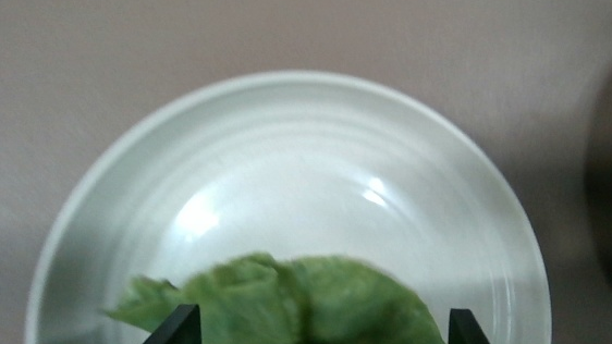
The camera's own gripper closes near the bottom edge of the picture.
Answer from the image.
**Question:** What is the depth gap between the gripper fingertips and the beige plate located at 283,155, along the approach direction only? Tell me briefly.
**Answer:** 2.3 cm ahead.

**Question:** Tell me the horizontal and vertical moves to align the end effector with the beige plate located at 283,155. Tell me briefly.
**Answer:** Shift 1.9 cm left and 6.6 cm up.

